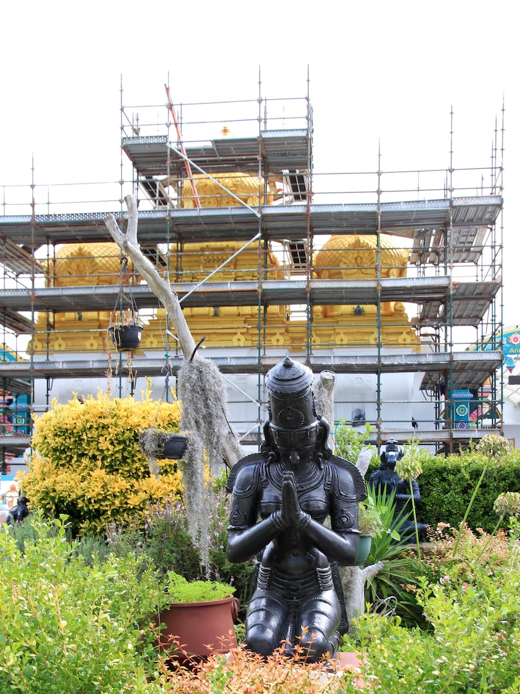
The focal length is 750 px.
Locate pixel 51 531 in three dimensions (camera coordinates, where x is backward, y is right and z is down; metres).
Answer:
(-7.87, -2.18, 1.93)

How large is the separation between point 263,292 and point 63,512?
1090 cm

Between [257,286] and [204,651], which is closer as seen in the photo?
[204,651]

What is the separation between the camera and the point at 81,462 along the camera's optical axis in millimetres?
8344

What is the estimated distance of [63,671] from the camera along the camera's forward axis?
2.97 metres

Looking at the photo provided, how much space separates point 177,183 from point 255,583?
688 inches

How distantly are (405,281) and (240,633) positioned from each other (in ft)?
43.1

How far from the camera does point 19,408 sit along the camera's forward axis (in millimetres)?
19953

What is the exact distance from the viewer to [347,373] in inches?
754

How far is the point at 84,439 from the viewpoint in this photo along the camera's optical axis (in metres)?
8.38

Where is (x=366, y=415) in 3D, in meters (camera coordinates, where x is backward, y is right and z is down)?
(-19.53, 2.77, 1.77)

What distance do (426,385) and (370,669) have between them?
1954cm

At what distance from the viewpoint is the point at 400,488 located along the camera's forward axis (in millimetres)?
9234

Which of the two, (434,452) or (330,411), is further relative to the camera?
(434,452)

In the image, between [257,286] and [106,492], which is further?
[257,286]

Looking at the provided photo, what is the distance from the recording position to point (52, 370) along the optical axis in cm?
1906

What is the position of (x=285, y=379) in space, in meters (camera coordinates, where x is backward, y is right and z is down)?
(-4.33, 0.14, 0.19)

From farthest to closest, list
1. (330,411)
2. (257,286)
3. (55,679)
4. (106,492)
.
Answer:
(257,286) > (106,492) > (330,411) > (55,679)

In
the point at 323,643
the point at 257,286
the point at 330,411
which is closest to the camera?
the point at 323,643

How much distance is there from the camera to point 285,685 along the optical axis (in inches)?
120

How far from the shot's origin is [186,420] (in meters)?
7.27

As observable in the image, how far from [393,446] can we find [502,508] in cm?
229

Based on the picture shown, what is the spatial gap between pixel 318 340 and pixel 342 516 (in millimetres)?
16073
